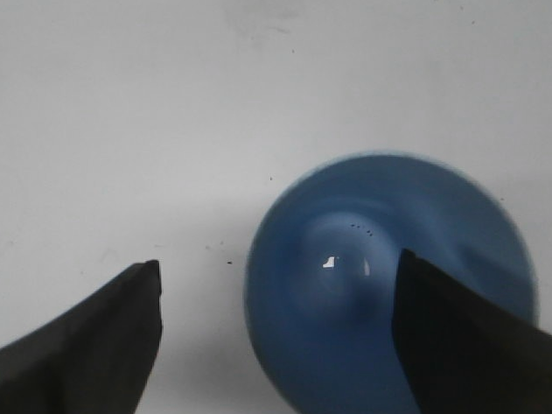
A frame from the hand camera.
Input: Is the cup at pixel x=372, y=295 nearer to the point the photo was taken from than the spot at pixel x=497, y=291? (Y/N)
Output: N
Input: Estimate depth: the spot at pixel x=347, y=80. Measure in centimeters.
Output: Its depth is about 20.3 cm.
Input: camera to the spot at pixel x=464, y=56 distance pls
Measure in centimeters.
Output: 20.5 cm from the camera.
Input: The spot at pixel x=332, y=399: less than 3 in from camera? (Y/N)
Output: N
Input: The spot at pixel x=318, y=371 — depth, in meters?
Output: 0.154 m, roughly.
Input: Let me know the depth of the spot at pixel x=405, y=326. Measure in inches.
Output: Depth: 4.2 in.
